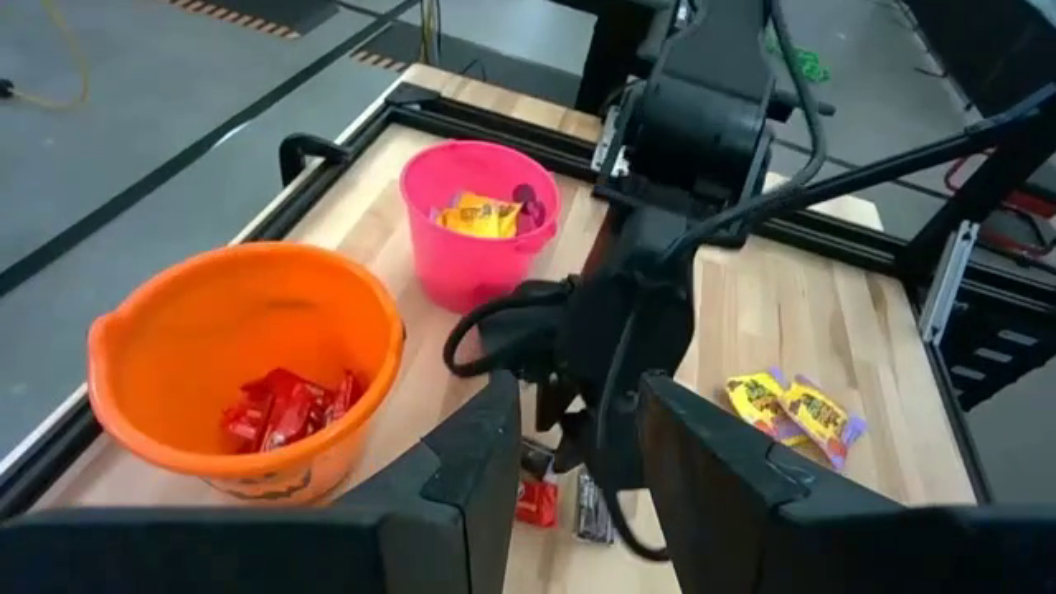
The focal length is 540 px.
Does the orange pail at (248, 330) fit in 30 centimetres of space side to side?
yep
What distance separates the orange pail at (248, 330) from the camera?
approximately 39 centimetres
